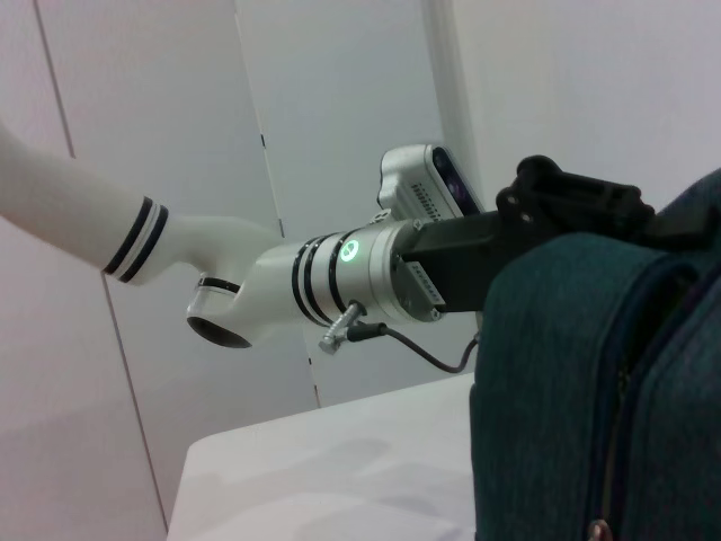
(1) Is the spot at pixel x=515, y=197 nearer than 0.13 m to the camera or not? (yes/no)
Solution: No
(2) Would the spot at pixel x=139, y=94 be more than 0.84 m from the camera in this shot? (yes/no)
Solution: Yes
(3) the spot at pixel x=105, y=78 further than 0.6 m from cam
(yes/no)
Solution: Yes
(4) What depth does the camera see the spot at pixel x=28, y=493 at? I need it in m. Answer in a sentence.
Solution: The spot at pixel x=28, y=493 appears at a camera distance of 1.35 m.
(5) Estimate depth: the spot at pixel x=233, y=43. I need it in m. Answer in a sentence.
Solution: Seen from the camera, the spot at pixel x=233, y=43 lies at a depth of 1.38 m.
(6) How far does the spot at pixel x=28, y=493 sit from the spot at pixel x=105, y=78? I need it in m. Answer in a sentence.
Solution: Between the spot at pixel x=105, y=78 and the spot at pixel x=28, y=493, the distance is 0.84 m.
